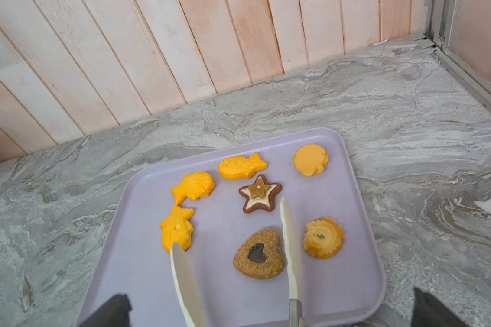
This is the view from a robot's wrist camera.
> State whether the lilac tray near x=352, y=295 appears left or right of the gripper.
The answer is right.
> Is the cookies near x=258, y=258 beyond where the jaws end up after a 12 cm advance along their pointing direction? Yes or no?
Yes.
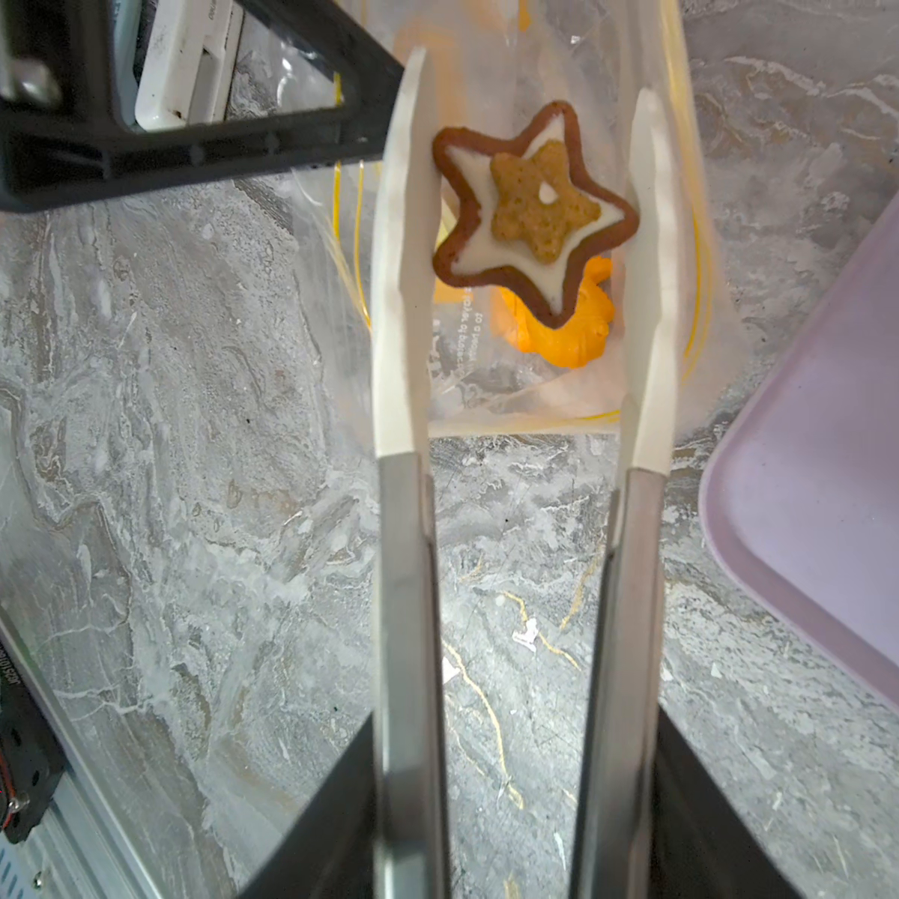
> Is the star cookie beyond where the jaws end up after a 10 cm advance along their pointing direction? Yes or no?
No.
